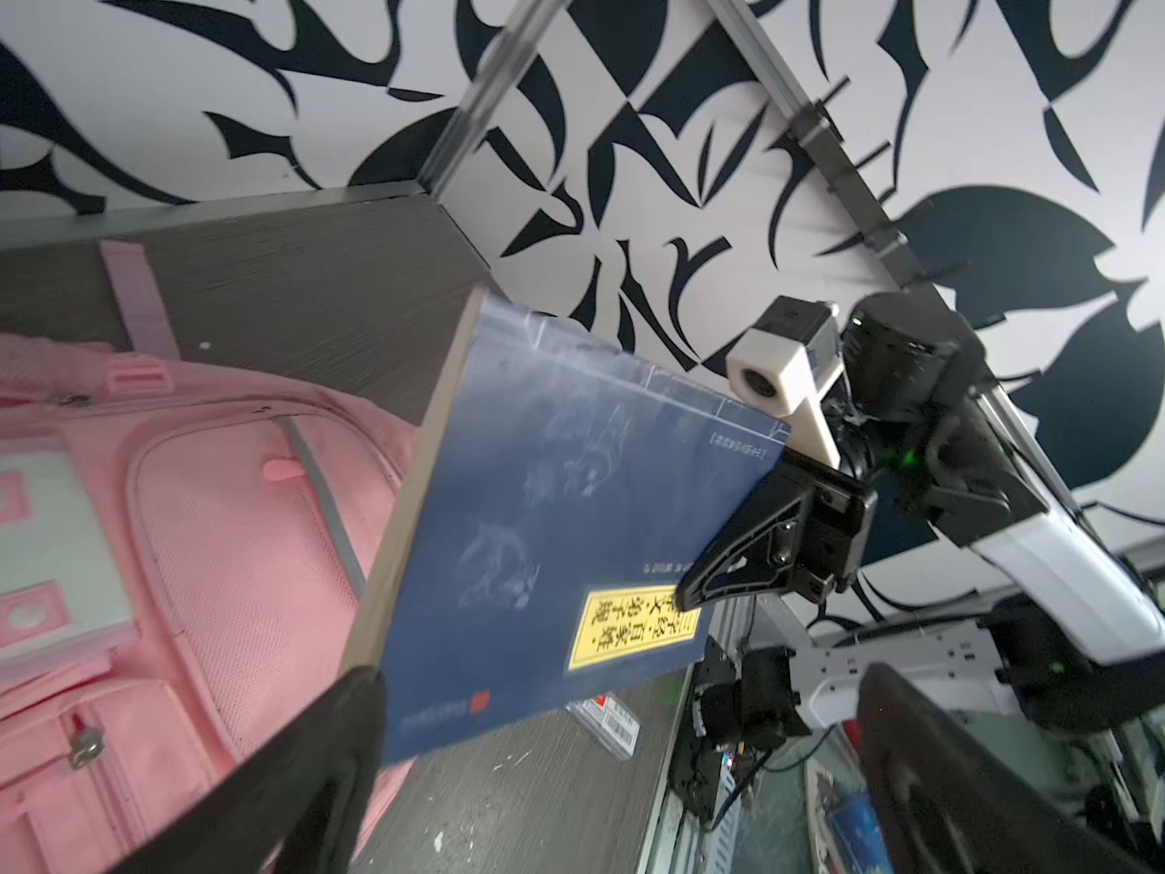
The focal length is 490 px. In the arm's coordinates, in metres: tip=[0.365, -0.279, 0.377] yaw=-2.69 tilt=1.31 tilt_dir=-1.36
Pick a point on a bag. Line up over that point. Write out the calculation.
Bag: at (143, 511)
Spot straight below the gripper: (204, 848)
Offset right in the image ≈ -0.111 m
Offset up in the image ≈ 0.135 m
Image right, in the arm's axes = (cos(yaw), sin(yaw)) = (cos(-2.69), sin(-2.69)) = (-0.900, -0.436)
Image up, in the arm's axes = (-sin(yaw), cos(yaw)) = (0.436, -0.900)
Move = offset right × image right + offset up × image up = -0.111 × (-0.900, -0.436) + 0.135 × (0.436, -0.900) = (0.159, -0.073) m
Target = tip + move = (0.365, -0.279) + (0.159, -0.073) = (0.524, -0.352) m
Distance to move = √(0.159² + (-0.073)²) = 0.175 m
Lined up already (within 0.02 m)? 0.175 ≥ 0.02, so no
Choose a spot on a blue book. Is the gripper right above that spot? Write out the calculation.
Blue book: at (585, 465)
Spot straight below the gripper: (204, 848)
Offset right in the image ≈ 0.015 m
Offset up in the image ≈ 0.079 m
Image right, in the arm's axes = (cos(yaw), sin(yaw)) = (cos(-2.69), sin(-2.69)) = (-0.900, -0.436)
Image up, in the arm's axes = (-sin(yaw), cos(yaw)) = (0.436, -0.900)
Move = offset right × image right + offset up × image up = 0.015 × (-0.900, -0.436) + 0.079 × (0.436, -0.900) = (0.021, -0.078) m
Target = tip + move = (0.365, -0.279) + (0.021, -0.078) = (0.386, -0.357) m
Distance to move = √(0.021² + (-0.078)²) = 0.081 m
Lined up (within 0.02 m)? 0.081 ≥ 0.02, so no
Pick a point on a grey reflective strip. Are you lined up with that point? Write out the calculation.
Grey reflective strip: at (285, 420)
Spot straight below the gripper: (204, 848)
Offset right in the image ≈ -0.072 m, ignoring height (the point only appears right of the landing spot because of the viewpoint)
Offset up in the image ≈ 0.221 m
Image right, in the arm's axes = (cos(yaw), sin(yaw)) = (cos(-2.69), sin(-2.69)) = (-0.900, -0.436)
Image up, in the arm's axes = (-sin(yaw), cos(yaw)) = (0.436, -0.900)
Move = offset right × image right + offset up × image up = -0.072 × (-0.900, -0.436) + 0.221 × (0.436, -0.900) = (0.161, -0.168) m
Target = tip + move = (0.365, -0.279) + (0.161, -0.168) = (0.526, -0.447) m
Distance to move = √(0.161² + (-0.168)²) = 0.233 m
Lined up (within 0.02 m)? 0.233 ≥ 0.02, so no
